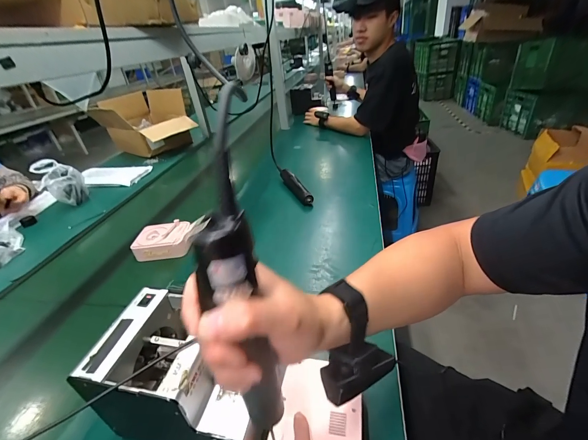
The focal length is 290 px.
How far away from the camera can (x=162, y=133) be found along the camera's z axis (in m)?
1.304

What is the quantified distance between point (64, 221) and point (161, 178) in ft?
1.168

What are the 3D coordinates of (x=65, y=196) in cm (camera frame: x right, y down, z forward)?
(-76.9, -8.0, 96.9)

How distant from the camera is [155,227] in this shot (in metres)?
0.738

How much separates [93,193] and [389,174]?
1282 millimetres

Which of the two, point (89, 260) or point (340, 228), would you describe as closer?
point (340, 228)

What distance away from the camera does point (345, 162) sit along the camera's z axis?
1052 millimetres

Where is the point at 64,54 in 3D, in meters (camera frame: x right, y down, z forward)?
(-0.310, -0.224, 0.389)

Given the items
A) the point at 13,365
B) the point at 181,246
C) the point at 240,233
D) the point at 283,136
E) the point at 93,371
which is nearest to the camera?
the point at 240,233

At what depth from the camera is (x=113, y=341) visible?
1.050 feet

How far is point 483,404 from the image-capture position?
0.447 meters

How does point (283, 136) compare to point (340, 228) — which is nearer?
point (340, 228)

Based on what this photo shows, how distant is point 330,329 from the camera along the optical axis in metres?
0.237

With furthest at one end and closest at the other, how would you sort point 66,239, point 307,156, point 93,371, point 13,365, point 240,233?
point 307,156 → point 66,239 → point 13,365 → point 93,371 → point 240,233

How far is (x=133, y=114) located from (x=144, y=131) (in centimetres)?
47.7

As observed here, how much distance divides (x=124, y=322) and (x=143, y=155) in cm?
125.4

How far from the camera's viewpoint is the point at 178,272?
73.5cm

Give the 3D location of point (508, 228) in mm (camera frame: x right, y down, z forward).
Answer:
(216, 9, 289)

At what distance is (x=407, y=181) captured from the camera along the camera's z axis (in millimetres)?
1535

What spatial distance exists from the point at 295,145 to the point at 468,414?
3.448ft

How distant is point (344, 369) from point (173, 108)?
1639mm

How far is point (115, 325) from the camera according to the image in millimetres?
335

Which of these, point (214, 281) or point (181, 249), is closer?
point (214, 281)
